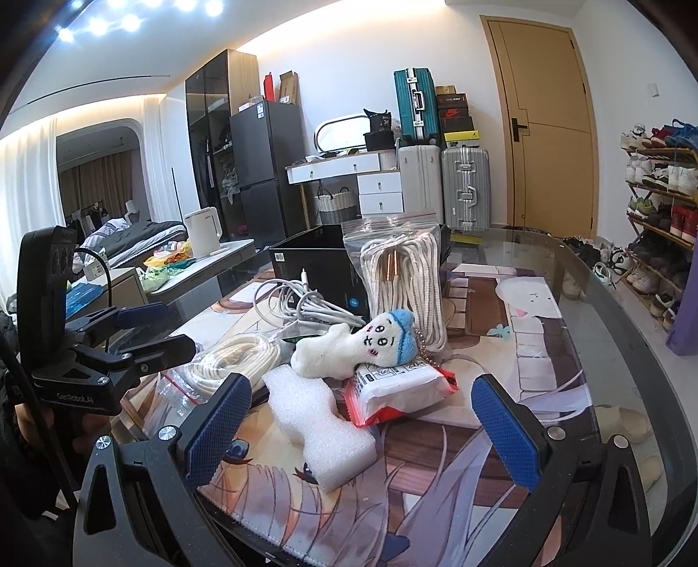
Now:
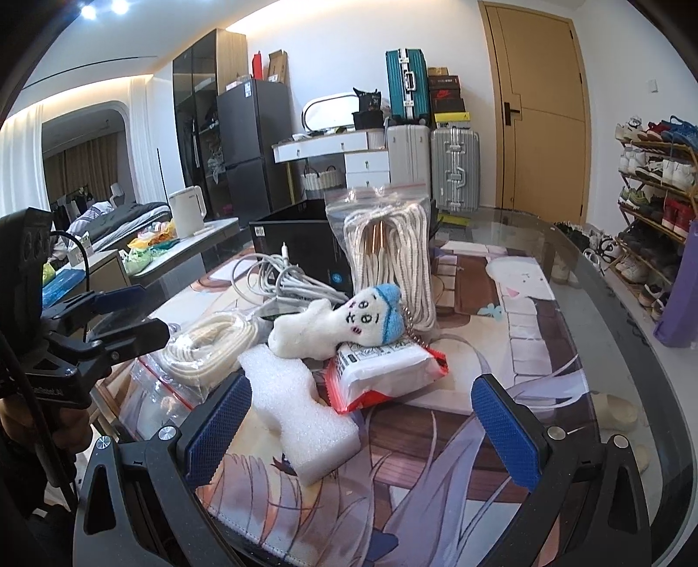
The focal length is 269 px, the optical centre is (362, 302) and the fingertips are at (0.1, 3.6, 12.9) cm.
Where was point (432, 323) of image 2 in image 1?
[443, 344]
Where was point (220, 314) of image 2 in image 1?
[243, 336]
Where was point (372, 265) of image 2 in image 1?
[387, 291]
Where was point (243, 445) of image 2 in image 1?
[267, 457]
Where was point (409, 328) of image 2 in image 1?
[422, 350]
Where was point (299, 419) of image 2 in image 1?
[321, 433]
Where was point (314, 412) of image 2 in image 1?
[334, 426]
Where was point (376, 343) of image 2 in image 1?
[392, 364]
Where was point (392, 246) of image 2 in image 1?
[405, 273]
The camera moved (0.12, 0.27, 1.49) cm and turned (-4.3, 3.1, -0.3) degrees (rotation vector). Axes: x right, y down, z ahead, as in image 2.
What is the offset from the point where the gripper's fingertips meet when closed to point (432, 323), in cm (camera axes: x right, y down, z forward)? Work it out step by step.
Match in image 1: (443, 344)
Lens distortion: small
Corrected for the turn = (443, 344) rotated by (4.3, -3.1, 0.3) degrees = (427, 323)
Shift in x = 427 − 432 = -5 px, too small to triangulate
Depth ≈ 18.2 cm
Right of the camera ≈ 4.9 cm
Down from the camera ≈ 1.4 cm
From the fingertips = (right, down, depth) − fingertips = (4.9, 1.4, 18.2) − (0.1, 3.6, 12.9) = (4.8, -2.2, 5.3) cm
Between the fingers? no
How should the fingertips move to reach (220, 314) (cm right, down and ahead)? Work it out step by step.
Match in image 1: (243, 336)
Lens distortion: too large to triangulate
Depth ≈ 19.4 cm
Right of the camera ≈ -11.4 cm
Down from the camera ≈ 1.0 cm
From the fingertips = (right, down, depth) − fingertips = (-11.4, 1.0, 19.4) − (0.1, 3.6, 12.9) = (-11.5, -2.6, 6.5) cm
Between the fingers? no
